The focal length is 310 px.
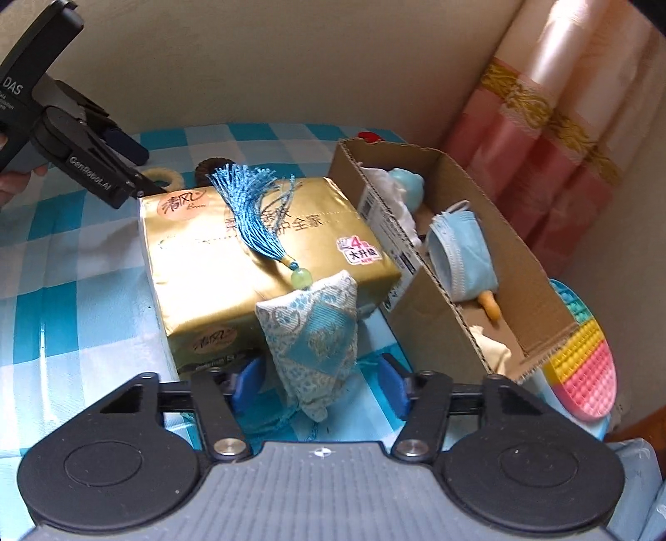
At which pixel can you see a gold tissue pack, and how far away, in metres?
(250, 266), 0.145 metres

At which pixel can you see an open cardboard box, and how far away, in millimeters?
[520, 250], 235 millimeters

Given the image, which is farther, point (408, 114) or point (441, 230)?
point (408, 114)

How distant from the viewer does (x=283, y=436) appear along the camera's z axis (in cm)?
15.8

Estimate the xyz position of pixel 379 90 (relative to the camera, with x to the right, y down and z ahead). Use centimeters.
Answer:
(8.9, -30.0, 40.4)

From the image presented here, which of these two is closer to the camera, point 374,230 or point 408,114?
point 374,230

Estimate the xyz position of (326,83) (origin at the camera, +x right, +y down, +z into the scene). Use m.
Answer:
(0.008, -0.279, 0.362)

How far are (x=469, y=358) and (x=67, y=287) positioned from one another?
26.4cm

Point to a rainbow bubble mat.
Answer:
[587,358]

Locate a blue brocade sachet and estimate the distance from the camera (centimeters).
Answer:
(312, 337), 13.4 centimeters

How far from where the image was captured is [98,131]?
200mm

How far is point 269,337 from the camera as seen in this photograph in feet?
0.43

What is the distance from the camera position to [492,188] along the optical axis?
42.8 centimetres

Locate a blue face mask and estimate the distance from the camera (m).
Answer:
(458, 254), 0.251 m

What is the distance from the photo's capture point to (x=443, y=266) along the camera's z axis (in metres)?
0.26

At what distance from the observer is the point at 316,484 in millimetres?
47

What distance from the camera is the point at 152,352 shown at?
0.533 feet

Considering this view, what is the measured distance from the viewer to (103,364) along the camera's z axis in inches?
5.77

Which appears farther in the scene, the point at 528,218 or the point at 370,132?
the point at 528,218

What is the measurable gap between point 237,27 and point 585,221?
3.170ft

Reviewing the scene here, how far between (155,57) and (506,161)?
49.6cm

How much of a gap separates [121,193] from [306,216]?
12.2 cm
